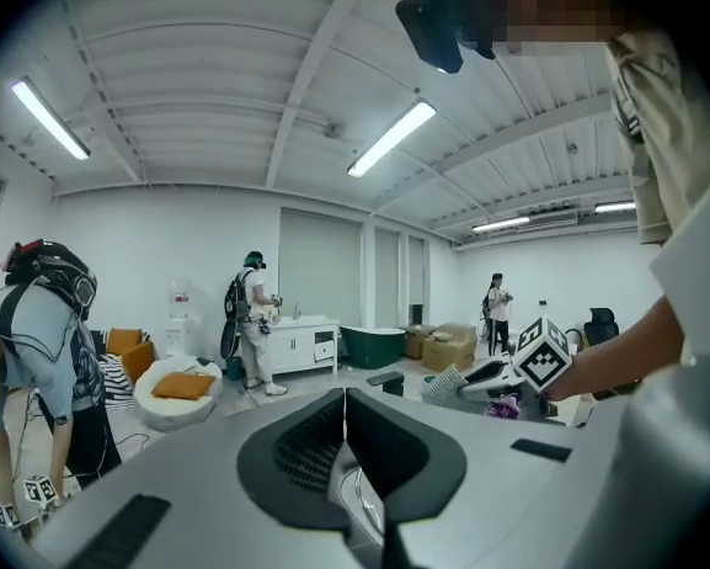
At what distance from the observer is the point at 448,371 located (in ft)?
1.01

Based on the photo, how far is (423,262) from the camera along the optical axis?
4377 millimetres

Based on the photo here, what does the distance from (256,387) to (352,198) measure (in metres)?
3.17

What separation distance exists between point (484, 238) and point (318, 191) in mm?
4204

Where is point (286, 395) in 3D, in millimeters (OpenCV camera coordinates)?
(-756, 1240, 1761)

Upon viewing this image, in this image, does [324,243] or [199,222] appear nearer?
[199,222]

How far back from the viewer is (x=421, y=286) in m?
4.31

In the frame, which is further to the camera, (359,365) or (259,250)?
(359,365)

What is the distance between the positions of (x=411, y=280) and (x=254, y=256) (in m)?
3.27

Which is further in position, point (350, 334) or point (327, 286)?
point (327, 286)

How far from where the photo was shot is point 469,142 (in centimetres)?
168.4

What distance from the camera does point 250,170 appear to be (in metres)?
2.13

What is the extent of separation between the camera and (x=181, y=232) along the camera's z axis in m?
1.85

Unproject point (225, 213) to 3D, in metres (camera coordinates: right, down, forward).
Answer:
(-1.798, -1.031, 2.186)

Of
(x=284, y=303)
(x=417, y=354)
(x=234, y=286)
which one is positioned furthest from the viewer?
(x=417, y=354)

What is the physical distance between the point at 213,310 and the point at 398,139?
287.4 cm

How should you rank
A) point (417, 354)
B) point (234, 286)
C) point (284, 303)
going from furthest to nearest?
point (417, 354), point (284, 303), point (234, 286)

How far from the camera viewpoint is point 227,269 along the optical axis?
2.19m

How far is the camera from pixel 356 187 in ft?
9.29

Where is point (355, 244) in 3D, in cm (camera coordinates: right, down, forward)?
(0.3, -74.4, 339.6)

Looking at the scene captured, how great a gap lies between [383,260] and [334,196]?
5.114ft

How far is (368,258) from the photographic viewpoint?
3.37 meters

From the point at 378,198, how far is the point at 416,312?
268.8 cm
